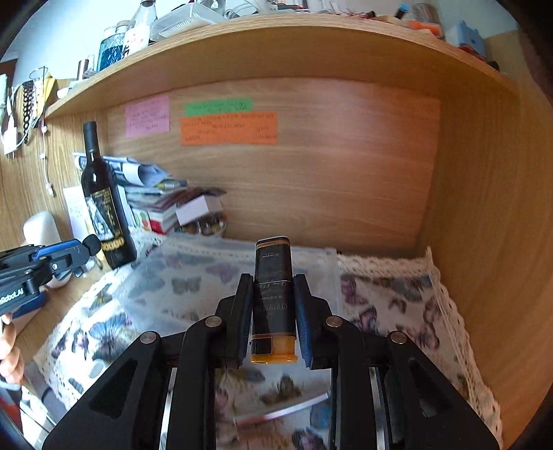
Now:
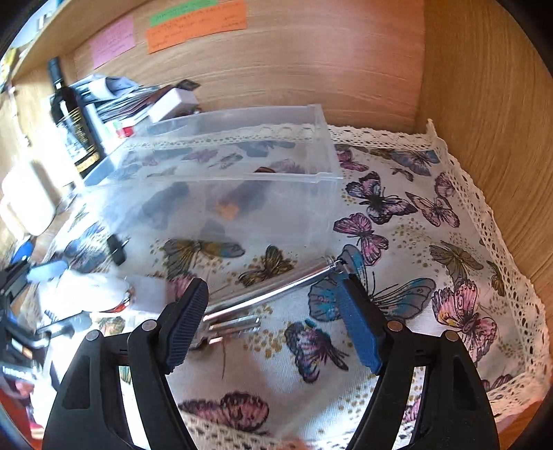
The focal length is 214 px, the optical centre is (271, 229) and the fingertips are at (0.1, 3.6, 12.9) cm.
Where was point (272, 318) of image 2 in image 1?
[283, 426]
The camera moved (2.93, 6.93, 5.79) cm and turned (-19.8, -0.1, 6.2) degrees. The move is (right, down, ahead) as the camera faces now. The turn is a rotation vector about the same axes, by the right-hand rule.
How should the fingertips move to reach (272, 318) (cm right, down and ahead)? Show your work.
Same point in image 1: (283, 426)
Lens distortion: too large to triangulate
Estimated depth: about 14.0 cm
Right of the camera: about 0.1 cm
Down from the camera: about 6.2 cm
From the fingertips = (right, down, depth) - fingertips = (0.1, 6.2, 14.0) - (0.1, 3.6, 12.9) = (0.0, 2.6, 1.1) cm
Is that point where the fingertips would close? no
